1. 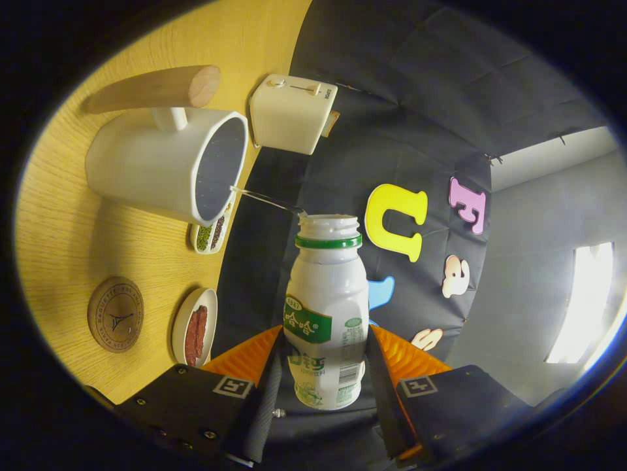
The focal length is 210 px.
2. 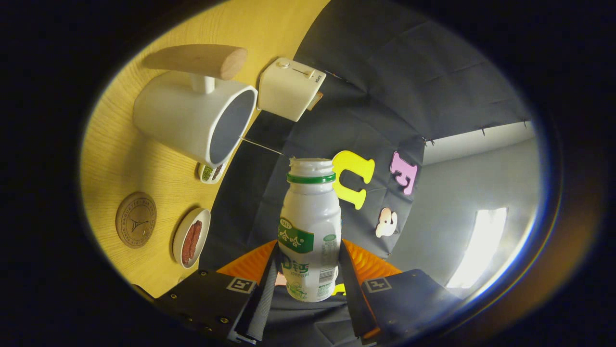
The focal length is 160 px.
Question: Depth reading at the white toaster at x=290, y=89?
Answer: 394 mm

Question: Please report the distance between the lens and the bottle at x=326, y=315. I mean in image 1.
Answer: 100 mm

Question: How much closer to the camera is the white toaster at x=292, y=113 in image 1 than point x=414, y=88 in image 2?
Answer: 350 mm

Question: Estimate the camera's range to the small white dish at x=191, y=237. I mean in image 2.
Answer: 272 mm

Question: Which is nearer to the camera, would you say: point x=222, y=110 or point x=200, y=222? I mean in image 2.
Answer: point x=222, y=110

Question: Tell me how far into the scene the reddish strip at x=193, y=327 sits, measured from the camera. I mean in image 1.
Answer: 303 mm

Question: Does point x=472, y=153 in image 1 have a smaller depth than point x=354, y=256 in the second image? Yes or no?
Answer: no

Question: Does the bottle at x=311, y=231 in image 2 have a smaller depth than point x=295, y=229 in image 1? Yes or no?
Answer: yes

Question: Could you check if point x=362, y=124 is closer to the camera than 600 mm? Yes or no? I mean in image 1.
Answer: no

